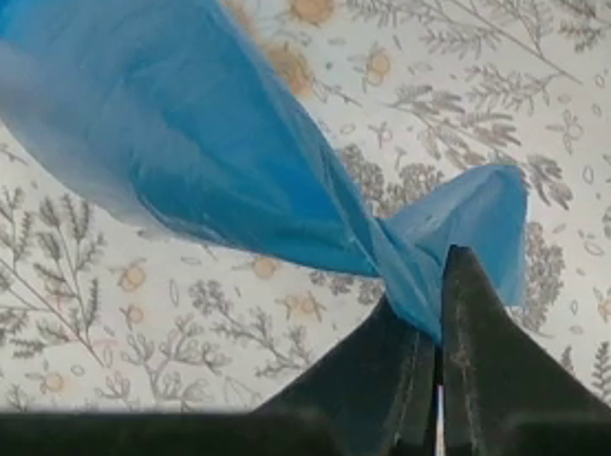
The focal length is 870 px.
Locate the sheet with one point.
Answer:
[144, 91]

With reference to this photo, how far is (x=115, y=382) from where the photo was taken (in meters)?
0.475

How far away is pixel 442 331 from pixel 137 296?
37.7cm

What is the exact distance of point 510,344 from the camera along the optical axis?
99 mm

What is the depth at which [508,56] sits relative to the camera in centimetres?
43.1

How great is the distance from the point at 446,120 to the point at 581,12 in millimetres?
89

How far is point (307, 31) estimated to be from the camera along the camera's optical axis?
0.442 meters

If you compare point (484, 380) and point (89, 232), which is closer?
point (484, 380)

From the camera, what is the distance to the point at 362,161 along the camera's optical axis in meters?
0.447

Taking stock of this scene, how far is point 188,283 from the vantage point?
465 mm

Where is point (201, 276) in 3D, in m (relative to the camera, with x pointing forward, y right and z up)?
(0.463, -0.051, -0.024)

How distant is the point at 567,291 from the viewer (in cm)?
44.2

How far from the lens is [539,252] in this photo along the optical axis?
1.448 feet

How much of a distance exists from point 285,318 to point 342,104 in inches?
4.50

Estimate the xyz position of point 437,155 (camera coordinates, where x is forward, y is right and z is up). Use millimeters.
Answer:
(442, 68, 37)

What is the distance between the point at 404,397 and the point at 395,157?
0.365 metres
